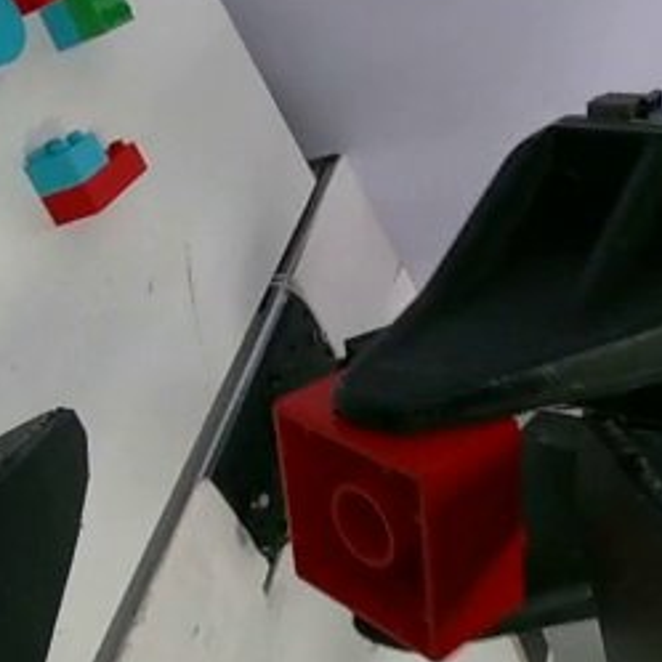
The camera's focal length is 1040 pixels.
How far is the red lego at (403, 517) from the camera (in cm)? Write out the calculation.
Physical span: about 3.4 cm
Edges: (291, 523), (519, 511)
Apparent span = sqrt((519 - 291)^2 + (523 - 511)^2) = 228 px
Distance from the camera = focal length * physical span / apparent span = 1040 * 3.4 / 228 = 15.5 cm
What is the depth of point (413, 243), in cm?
99.8
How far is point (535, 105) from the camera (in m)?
0.875
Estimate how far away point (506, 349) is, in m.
0.151
